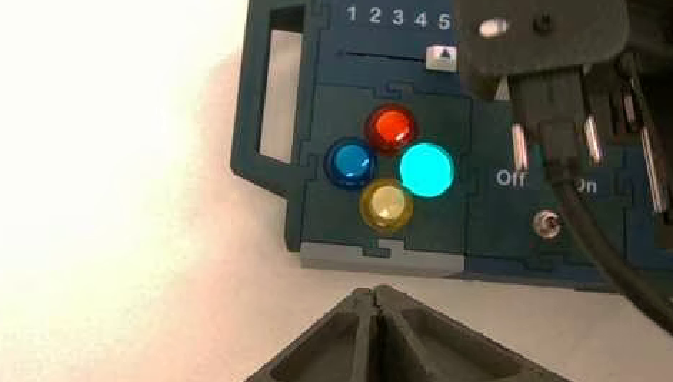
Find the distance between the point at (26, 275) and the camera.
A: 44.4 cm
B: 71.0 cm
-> A: 44.4 cm
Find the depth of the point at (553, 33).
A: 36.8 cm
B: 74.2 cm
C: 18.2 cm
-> C: 18.2 cm
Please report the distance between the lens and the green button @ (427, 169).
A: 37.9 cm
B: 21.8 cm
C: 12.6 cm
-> A: 37.9 cm
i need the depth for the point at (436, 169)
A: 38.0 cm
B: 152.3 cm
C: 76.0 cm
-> A: 38.0 cm
